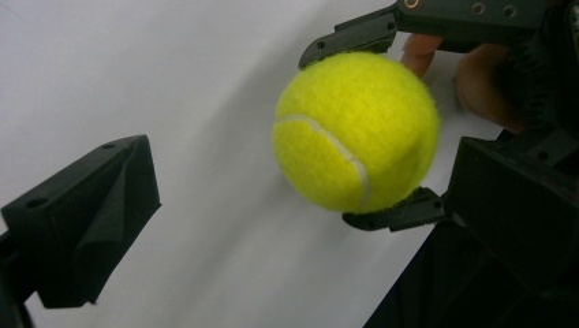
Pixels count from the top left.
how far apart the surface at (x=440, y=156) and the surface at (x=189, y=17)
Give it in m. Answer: 0.188
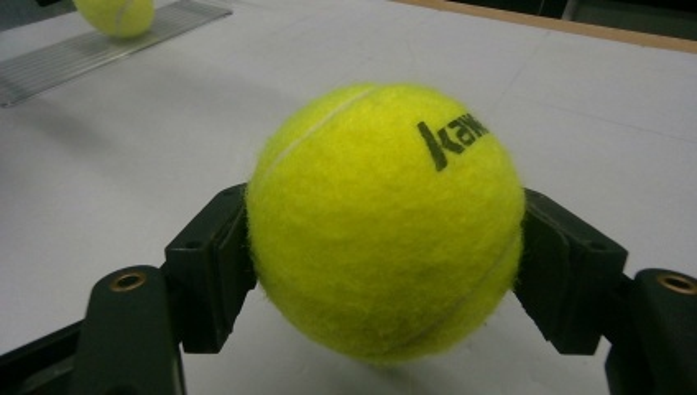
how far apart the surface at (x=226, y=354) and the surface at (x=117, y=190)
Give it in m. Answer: 0.128
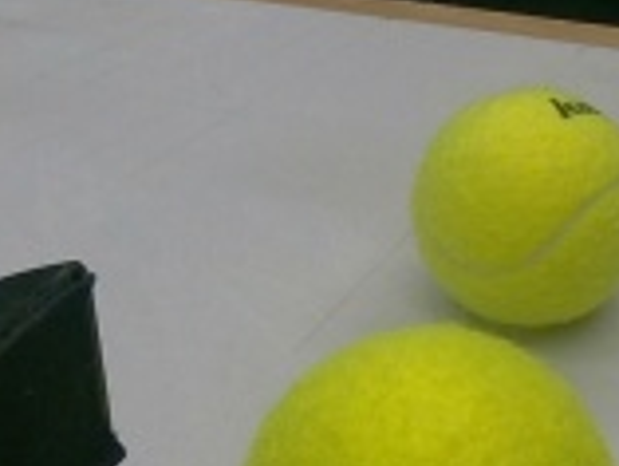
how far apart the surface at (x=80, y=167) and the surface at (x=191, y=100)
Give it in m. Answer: 0.073
